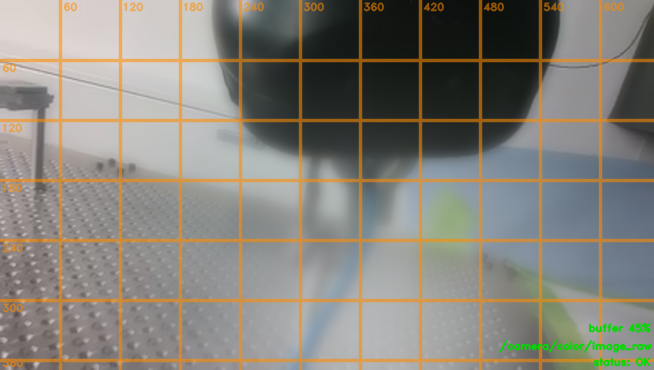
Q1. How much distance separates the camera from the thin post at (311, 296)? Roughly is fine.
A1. 25 cm

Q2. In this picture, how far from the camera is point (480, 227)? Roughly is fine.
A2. 82 cm

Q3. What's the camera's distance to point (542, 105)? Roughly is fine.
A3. 117 cm

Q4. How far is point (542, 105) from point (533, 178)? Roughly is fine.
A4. 31 cm

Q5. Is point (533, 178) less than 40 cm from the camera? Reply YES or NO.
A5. NO

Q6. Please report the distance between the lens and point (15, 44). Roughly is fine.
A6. 133 cm

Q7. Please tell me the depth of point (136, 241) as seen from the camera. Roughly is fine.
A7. 45 cm

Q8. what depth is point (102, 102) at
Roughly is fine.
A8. 113 cm

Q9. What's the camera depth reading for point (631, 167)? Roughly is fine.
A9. 101 cm

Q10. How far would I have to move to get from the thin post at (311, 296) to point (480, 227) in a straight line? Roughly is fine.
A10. 63 cm

